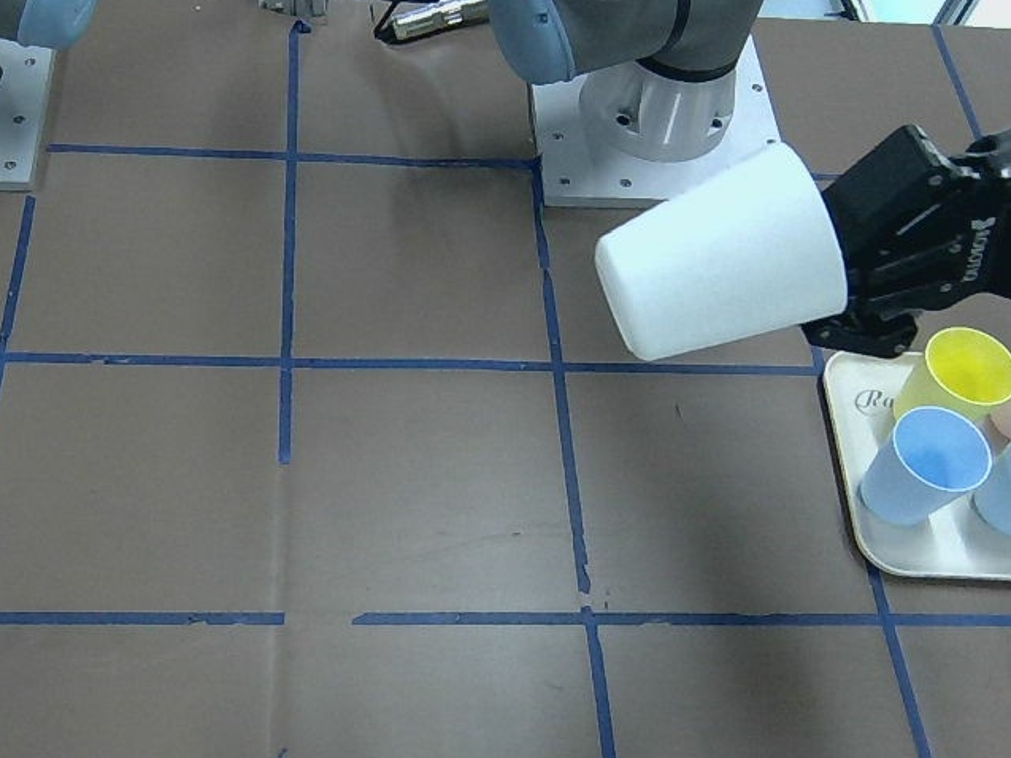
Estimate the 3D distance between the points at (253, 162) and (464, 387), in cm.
32.4
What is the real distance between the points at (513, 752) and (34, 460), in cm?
44.8
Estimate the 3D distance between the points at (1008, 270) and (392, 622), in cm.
50.3
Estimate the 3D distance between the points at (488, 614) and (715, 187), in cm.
47.8
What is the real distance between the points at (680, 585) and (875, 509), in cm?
17.9
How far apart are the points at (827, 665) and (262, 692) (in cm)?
43.5
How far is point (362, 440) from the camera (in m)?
0.94
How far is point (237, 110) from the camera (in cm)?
111.4
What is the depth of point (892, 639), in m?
0.86
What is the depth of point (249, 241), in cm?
103.5
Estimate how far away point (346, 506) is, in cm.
90.1
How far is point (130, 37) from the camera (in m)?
1.16
